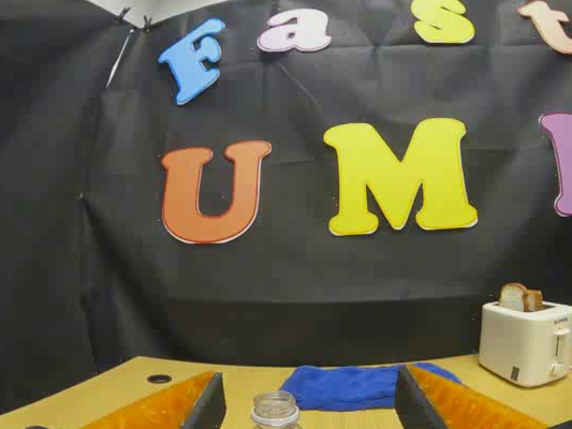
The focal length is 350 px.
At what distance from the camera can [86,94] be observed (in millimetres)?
861

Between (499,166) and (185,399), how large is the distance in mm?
756

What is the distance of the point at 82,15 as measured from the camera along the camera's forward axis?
2.656ft

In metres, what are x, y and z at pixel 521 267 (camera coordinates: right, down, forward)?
(0.500, 0.122, 0.599)

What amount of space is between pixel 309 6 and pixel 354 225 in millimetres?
716

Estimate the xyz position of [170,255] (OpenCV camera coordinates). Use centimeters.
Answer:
(-26.5, 10.4, 74.4)

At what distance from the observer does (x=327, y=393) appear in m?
0.478

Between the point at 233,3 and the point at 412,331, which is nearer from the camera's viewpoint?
the point at 412,331

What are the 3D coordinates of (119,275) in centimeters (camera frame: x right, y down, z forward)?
(-41.3, 16.3, 76.4)

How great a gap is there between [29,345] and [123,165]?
0.575 m

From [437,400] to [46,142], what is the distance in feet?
3.272

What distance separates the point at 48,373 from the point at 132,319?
0.983 feet

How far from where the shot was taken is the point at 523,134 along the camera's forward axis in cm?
63.2

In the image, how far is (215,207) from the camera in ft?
2.454

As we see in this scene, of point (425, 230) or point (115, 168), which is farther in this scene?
point (115, 168)

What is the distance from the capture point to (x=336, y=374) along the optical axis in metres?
0.537

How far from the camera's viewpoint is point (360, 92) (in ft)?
2.389

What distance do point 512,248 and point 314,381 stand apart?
504 mm

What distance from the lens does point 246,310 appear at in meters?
0.683

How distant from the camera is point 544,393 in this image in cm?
34.4

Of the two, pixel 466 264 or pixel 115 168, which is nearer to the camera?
pixel 466 264
